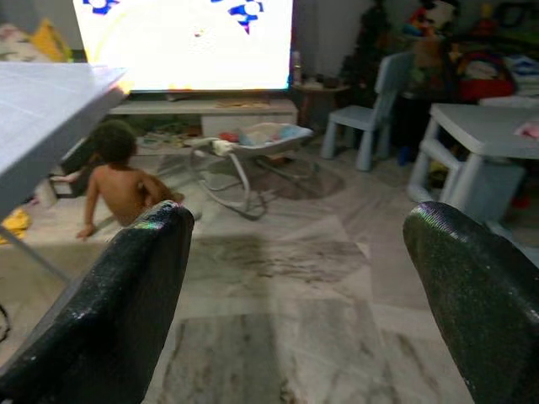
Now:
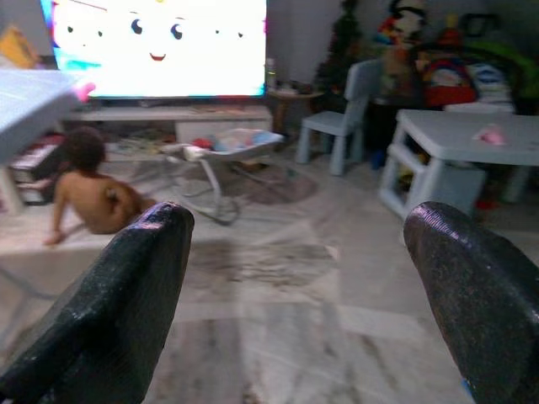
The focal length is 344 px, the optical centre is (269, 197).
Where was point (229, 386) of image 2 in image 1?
[265, 382]
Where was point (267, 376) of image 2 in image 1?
[303, 373]
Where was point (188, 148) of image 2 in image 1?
[217, 142]
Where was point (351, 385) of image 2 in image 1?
[390, 385]
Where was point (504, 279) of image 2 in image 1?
on the gripper
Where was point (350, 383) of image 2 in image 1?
[389, 383]
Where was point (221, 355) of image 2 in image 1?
[256, 351]
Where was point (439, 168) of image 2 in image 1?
[477, 164]
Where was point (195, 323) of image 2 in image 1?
[228, 318]
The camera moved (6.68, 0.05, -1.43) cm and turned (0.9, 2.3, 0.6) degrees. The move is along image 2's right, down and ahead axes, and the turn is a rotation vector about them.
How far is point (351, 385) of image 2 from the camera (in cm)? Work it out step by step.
Match in image 1: (390, 385)
Lens distortion: small
Without the rotation = (390, 385) rotated by (-0.9, -2.3, -0.6) degrees = (378, 388)
Shift in x = 378 − 351 = 27 px
Pixels from centre = 378 − 269 = 109 px
Depth = (focal length × move right − pixels from centre × move ahead) ÷ shift = (344 × 6.68 − 109 × (-1.43)) ÷ 27 = (2297.92 − (-155.87)) ÷ 27 = 2453.79 ÷ 27 = 90.9 cm
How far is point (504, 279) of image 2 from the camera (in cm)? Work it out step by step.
Match in image 1: it moves with the camera, so can't triangulate
Depth ≈ 6.4 cm
